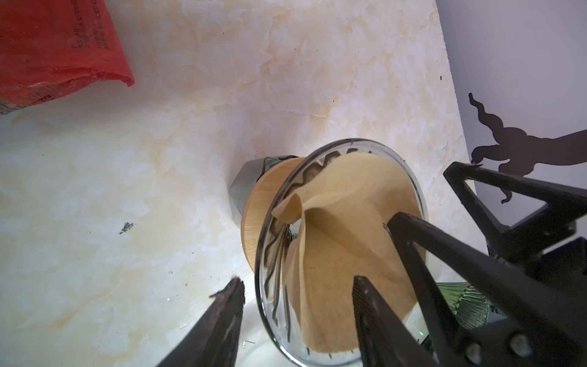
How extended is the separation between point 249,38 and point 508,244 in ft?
1.018

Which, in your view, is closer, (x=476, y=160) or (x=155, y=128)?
(x=155, y=128)

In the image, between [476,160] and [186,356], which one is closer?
[186,356]

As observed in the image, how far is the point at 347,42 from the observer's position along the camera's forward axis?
0.984ft

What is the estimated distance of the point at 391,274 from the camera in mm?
130

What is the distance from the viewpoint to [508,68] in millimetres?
389

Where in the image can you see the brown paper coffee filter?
(346, 219)

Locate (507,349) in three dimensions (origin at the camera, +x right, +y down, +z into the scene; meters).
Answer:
(0.085, 0.066, 0.083)

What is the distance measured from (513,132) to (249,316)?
0.583 metres

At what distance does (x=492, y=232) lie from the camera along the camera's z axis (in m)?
0.167

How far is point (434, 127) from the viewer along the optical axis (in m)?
0.388

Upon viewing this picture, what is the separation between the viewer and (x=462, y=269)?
0.302ft

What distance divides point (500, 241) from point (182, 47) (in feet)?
1.099

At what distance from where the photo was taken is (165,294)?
210mm

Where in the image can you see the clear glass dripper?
(410, 171)

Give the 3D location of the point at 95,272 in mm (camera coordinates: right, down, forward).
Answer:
(-183, 83, 186)

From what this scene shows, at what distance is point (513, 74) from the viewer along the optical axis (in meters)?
0.387

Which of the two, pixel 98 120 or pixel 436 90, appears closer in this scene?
pixel 98 120
